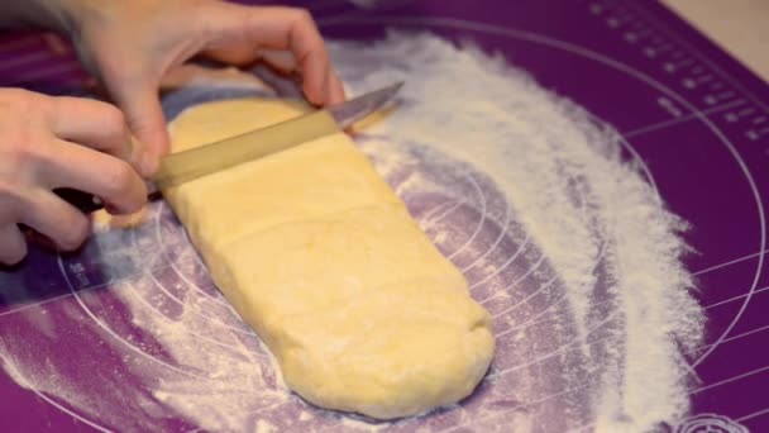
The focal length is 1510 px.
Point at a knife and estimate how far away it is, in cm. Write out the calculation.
Pixel: (248, 144)
Opposite edges: (71, 203), (402, 84)
Size in the image = sqrt((402 - 71)^2 + (203 - 84)^2) = 352 px
Actual size: about 23.4 cm
Distance from the camera = focal length * actual size / size in the image = 1510 * 23.4 / 352 = 100.4 cm
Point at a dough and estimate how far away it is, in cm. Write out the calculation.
Pixel: (332, 271)
Opposite edges: (182, 114), (455, 400)
Size in the image = sqrt((455 - 182)^2 + (400 - 114)^2) = 395 px
Actual size: about 24.0 cm
Distance from the camera = focal length * actual size / size in the image = 1510 * 24.0 / 395 = 91.7 cm
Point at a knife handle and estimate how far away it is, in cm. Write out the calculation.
Pixel: (80, 199)
Opposite edges: (53, 190), (101, 208)
Size in the image = sqrt((101 - 53)^2 + (208 - 190)^2) = 51 px
Actual size: about 3.3 cm
Distance from the camera = focal length * actual size / size in the image = 1510 * 3.3 / 51 = 97.7 cm
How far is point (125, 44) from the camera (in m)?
1.024
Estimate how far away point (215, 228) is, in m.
0.955
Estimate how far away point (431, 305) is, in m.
0.894
